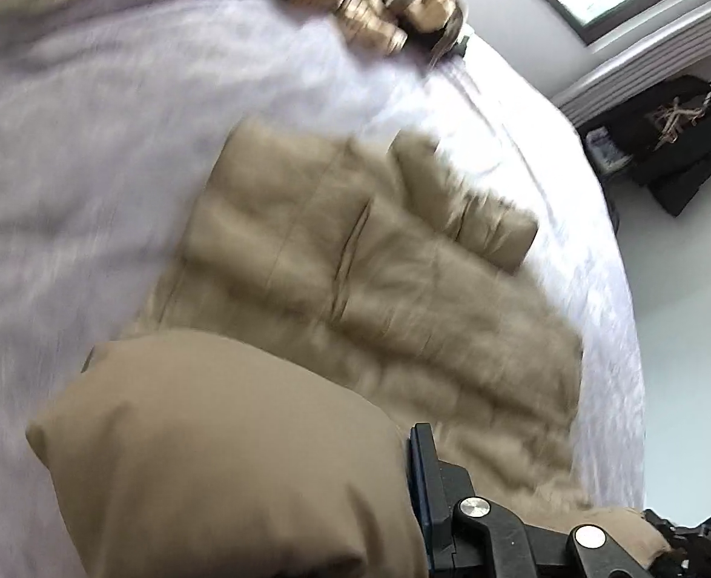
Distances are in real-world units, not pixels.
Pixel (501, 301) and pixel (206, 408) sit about 42.5 cm from each other.
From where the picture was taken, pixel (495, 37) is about 151.9 cm away.
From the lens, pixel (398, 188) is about 41.7 cm away.
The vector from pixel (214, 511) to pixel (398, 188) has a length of 40.3 cm.
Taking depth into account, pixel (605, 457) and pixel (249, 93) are 82.2 cm apart.
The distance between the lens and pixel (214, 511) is 5.1 cm.
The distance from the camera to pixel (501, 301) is 43.7 cm.
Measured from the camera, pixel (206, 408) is 6.8 cm away.
